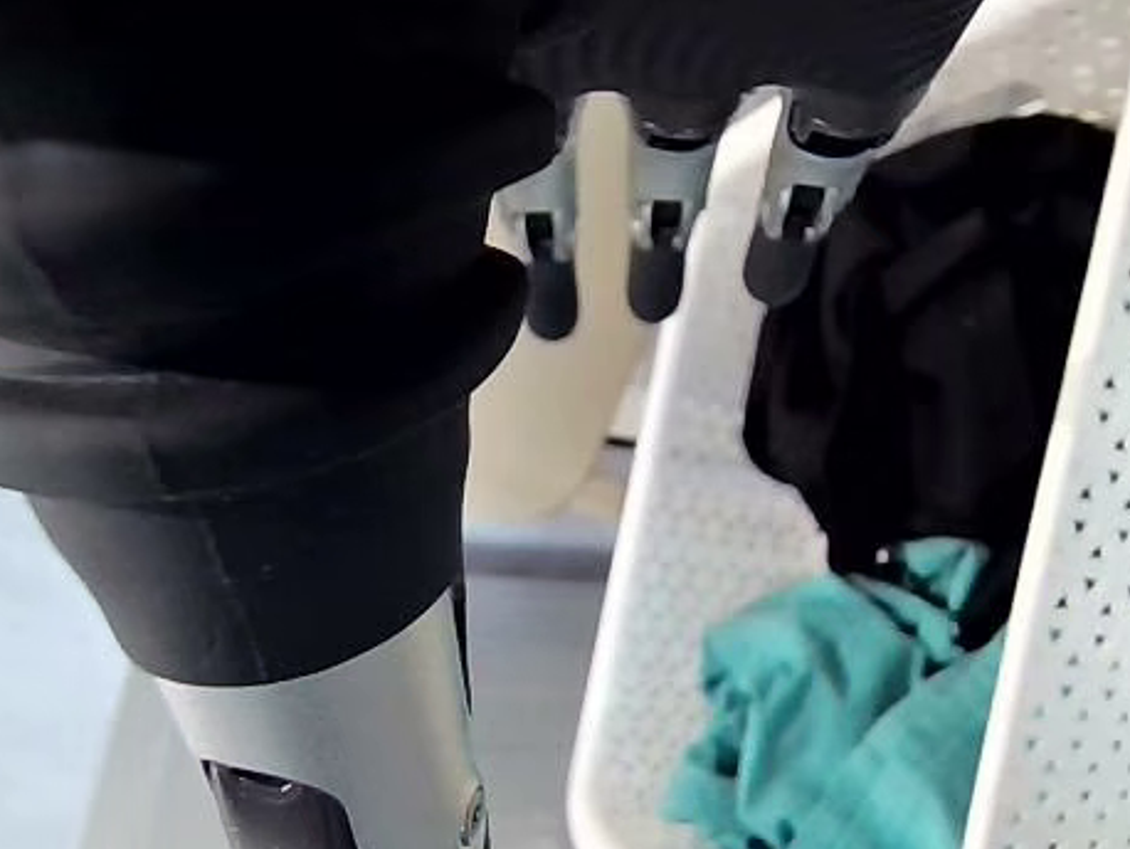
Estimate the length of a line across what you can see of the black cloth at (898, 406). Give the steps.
Physical size ≈ 17.5 cm
Edge pixels: (861, 570), (962, 130)
Size in pixels = sqrt((962 - 861)^2 + (570 - 130)^2) = 451 px
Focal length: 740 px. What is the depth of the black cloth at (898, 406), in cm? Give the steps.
Distance = focal length * physical size / size in pixels = 740 * 17.5 / 451 = 28.7 cm
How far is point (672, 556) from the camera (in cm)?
36.0
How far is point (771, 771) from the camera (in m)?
0.290
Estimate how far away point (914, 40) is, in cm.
7.3
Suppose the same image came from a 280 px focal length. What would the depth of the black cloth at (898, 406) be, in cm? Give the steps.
Distance = focal length * physical size / size in pixels = 280 * 17.5 / 451 = 10.9 cm
